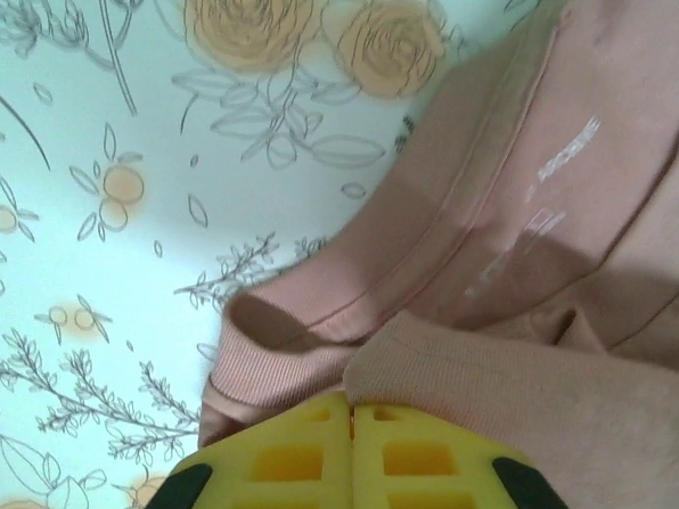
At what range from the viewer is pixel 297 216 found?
0.13m

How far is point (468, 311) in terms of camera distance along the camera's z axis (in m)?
0.12

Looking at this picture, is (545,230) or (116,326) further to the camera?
(116,326)

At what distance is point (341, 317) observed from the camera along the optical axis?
128 mm

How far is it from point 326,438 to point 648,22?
12.3 cm

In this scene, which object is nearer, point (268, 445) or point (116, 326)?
point (268, 445)

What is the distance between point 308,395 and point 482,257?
6.0 centimetres

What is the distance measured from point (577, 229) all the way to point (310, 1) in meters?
0.10

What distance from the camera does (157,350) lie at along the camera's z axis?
0.14m

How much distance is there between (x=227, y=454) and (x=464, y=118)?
95 mm

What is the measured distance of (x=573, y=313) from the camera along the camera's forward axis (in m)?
0.12

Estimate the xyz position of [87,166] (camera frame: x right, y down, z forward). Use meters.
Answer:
(-0.077, -0.027, 0.135)

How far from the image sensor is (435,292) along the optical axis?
0.12 metres

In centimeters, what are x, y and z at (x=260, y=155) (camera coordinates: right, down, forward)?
(-2.3, -2.9, 12.9)

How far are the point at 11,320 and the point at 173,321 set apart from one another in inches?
2.22

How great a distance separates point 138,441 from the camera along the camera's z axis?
150 mm

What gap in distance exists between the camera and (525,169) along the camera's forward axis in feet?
0.38

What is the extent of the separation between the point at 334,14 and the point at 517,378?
0.342 ft

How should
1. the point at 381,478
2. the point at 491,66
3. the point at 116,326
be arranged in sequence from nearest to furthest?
the point at 381,478, the point at 491,66, the point at 116,326

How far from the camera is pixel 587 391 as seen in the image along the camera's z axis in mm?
103

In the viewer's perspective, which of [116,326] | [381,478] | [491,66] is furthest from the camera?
[116,326]

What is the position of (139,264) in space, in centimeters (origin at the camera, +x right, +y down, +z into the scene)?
(-6.3, 0.3, 13.9)

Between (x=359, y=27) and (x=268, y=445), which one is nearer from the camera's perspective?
(x=268, y=445)
